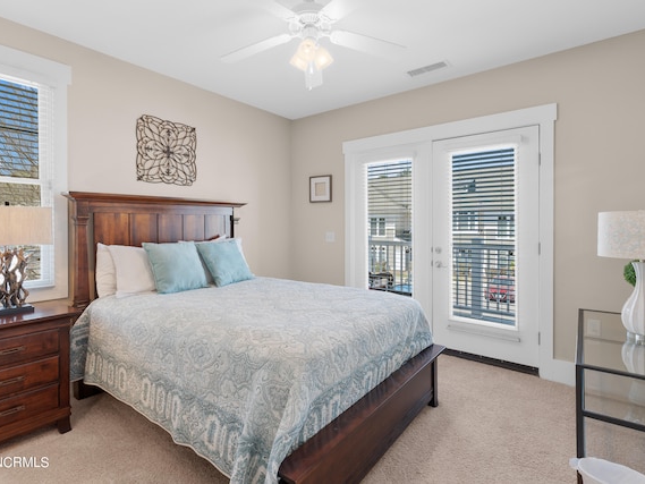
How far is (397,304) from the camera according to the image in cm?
238

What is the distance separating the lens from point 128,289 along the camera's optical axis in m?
2.58

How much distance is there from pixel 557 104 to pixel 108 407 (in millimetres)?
4129

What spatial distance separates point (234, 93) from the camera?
379 cm

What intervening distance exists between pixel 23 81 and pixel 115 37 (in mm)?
703

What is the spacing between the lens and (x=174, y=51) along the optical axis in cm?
287

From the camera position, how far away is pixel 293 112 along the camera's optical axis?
4.44 metres

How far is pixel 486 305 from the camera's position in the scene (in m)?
3.38

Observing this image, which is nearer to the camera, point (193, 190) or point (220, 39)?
point (220, 39)

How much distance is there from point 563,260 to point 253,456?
2.81 metres

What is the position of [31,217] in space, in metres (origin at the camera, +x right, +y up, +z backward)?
(-1.72, 0.15, -2.08)

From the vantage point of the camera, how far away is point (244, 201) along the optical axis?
4.14 m

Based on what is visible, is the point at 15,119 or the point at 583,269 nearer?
the point at 15,119

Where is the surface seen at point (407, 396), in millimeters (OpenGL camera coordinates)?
(519, -946, -2238)

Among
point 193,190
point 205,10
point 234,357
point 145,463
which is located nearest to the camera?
point 234,357

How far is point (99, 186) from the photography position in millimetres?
2876

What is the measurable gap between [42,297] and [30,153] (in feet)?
3.43

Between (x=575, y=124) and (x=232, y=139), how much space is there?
3.18m

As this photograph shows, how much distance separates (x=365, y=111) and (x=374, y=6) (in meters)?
1.74

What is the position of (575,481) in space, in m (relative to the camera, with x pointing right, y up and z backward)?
(1.25, -1.19, -1.83)

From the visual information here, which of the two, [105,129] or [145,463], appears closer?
[145,463]

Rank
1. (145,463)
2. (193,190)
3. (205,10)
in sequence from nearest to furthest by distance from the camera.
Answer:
(145,463) < (205,10) < (193,190)

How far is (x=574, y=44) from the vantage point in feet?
9.40
